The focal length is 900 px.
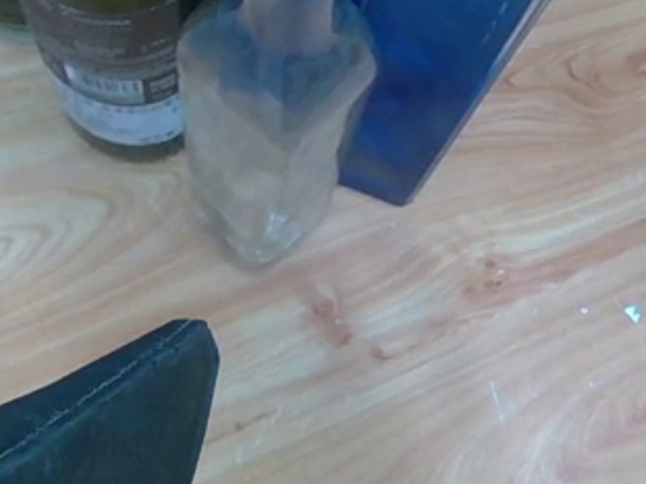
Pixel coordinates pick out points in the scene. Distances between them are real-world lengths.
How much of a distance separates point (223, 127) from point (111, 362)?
19.2 cm

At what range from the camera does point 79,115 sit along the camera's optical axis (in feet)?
1.363

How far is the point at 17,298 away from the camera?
0.450 meters

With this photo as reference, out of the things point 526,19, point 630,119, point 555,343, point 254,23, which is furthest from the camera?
point 630,119

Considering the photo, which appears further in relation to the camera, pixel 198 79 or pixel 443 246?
pixel 443 246

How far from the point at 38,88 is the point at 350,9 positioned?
0.245 m

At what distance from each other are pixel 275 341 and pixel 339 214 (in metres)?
0.074

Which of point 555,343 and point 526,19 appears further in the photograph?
point 555,343

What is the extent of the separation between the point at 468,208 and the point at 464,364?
85mm

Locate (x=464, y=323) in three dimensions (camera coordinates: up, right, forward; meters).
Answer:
(-0.043, 0.076, 0.469)

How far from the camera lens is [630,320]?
47.9cm

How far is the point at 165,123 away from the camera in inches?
16.41

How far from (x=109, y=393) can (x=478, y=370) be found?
14.49 inches

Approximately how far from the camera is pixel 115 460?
0.116 meters

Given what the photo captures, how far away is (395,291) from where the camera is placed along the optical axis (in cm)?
46.9

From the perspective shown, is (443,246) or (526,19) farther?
(443,246)

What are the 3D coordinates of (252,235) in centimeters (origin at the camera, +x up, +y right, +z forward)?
(0.3, -3.0, 42.2)

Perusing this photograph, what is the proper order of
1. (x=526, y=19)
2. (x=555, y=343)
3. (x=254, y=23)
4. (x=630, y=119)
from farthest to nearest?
(x=630, y=119) > (x=555, y=343) > (x=526, y=19) > (x=254, y=23)

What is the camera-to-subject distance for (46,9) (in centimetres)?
32.8

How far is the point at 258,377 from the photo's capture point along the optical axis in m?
0.451

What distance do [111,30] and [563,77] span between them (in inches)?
11.10

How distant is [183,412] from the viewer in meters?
0.142

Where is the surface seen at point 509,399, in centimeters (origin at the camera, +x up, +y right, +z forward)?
(-8.3, 9.8, 46.1)
